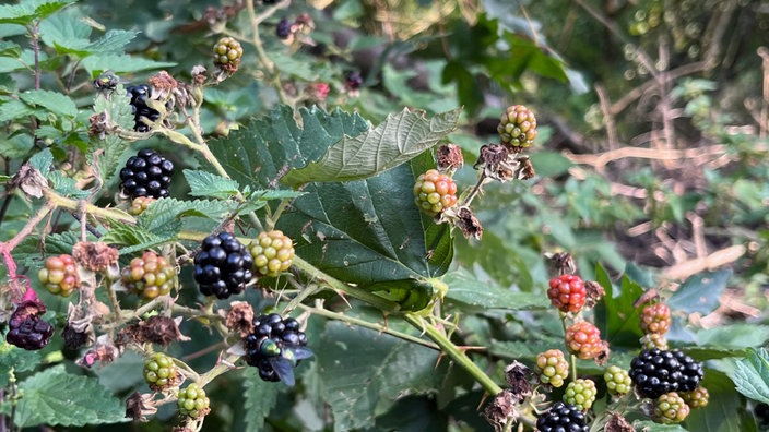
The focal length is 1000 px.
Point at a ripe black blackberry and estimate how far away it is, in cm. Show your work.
Location: (664, 372)
Endpoints: (629, 373), (704, 373)
Span in pixels = 704 − 629 = 75 px
True span ≈ 2.4 cm
Depth = focal length × true span ÷ span in pixels = 1000 × 2.4 ÷ 75 = 32.0 cm
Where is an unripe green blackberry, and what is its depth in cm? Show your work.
Location: (149, 275)
Endpoints: (120, 274), (176, 277)
Span in pixels = √((176 − 120)² + (277 − 274)²) = 56 px
True span ≈ 1.5 cm
Depth = focal length × true span ÷ span in pixels = 1000 × 1.5 ÷ 56 = 26.8 cm
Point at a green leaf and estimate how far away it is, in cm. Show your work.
Location: (341, 210)
Endpoints: (240, 129), (439, 275)
Span in pixels = √((439 − 240)² + (275 − 129)²) = 247 px
True span ≈ 8.1 cm
Depth = focal length × true span ÷ span in pixels = 1000 × 8.1 ÷ 247 = 32.8 cm
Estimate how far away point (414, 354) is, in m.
0.387
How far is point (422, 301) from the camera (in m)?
0.329
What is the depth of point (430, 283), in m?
0.327
